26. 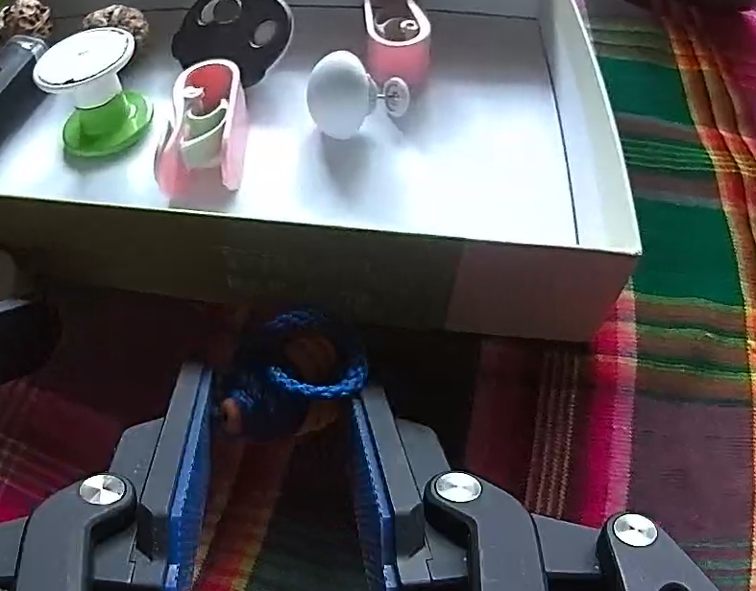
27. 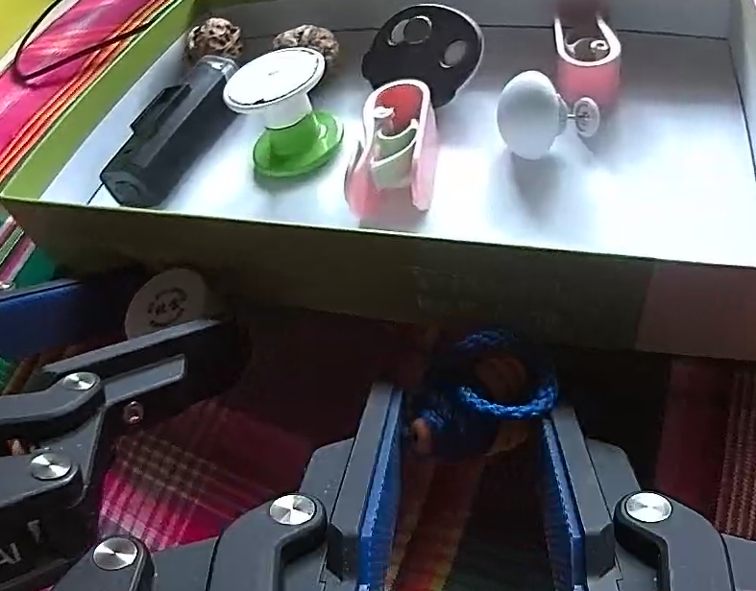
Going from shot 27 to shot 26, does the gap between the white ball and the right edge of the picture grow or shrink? grow
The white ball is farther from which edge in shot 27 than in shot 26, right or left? left
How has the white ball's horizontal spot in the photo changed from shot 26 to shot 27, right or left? right
